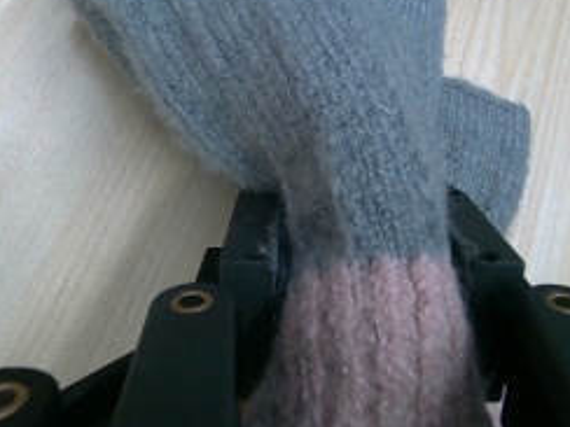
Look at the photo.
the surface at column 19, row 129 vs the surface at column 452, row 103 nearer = The surface at column 19, row 129
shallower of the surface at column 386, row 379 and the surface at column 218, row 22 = The surface at column 386, row 379
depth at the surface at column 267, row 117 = 9 centimetres
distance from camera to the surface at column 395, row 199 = 8 centimetres
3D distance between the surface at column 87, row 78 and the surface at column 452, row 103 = 9 centimetres
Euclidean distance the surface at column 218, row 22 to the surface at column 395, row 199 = 5 centimetres
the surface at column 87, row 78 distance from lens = 12 centimetres
